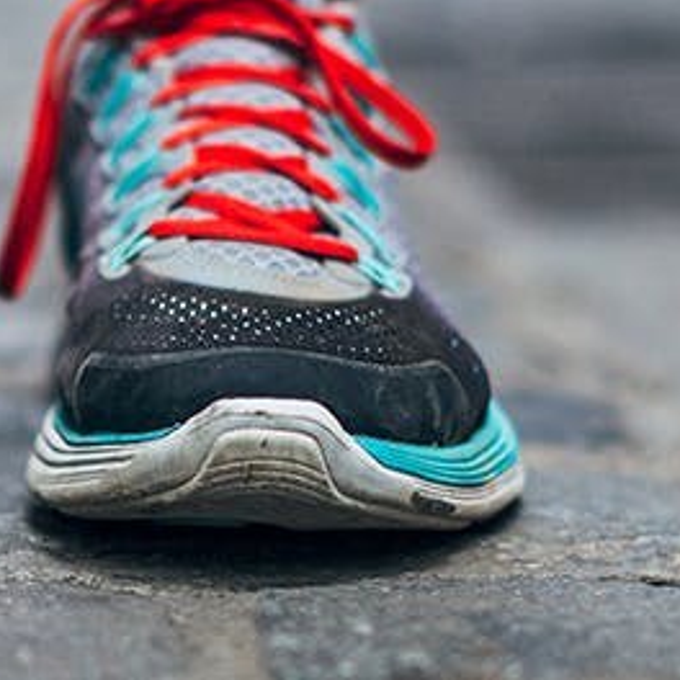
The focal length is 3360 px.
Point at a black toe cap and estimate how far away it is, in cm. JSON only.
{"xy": [264, 354], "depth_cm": 75.4}
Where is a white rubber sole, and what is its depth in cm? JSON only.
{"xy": [253, 472], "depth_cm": 73.5}
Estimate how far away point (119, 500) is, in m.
0.75
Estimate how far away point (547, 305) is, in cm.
104.2
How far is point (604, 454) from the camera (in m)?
0.87
